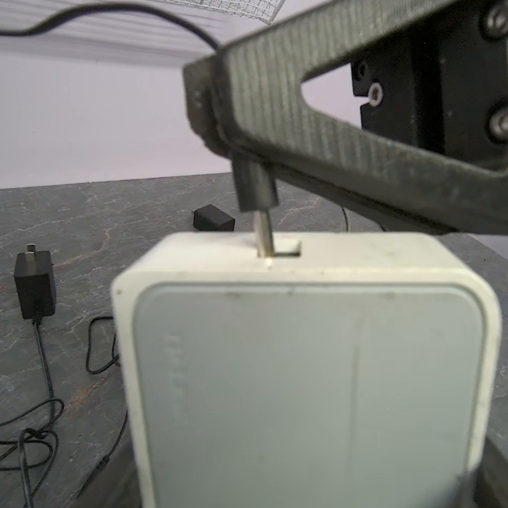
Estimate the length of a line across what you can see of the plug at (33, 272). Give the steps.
True size ≈ 6.5 cm
Edges: (29, 244), (39, 316)
Apparent size = √((39 - 29)² + (316 - 244)²) = 73 px
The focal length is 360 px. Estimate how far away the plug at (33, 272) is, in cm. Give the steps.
Distance from the camera = focal length · true size / apparent size = 360 · 6.5 / 73 = 32.1 cm
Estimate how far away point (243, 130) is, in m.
0.063
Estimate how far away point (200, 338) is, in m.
0.065
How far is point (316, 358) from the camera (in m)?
0.066
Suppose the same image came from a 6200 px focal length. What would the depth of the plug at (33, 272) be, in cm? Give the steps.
Distance from the camera = focal length · true size / apparent size = 6200 · 6.5 / 73 = 552.1 cm
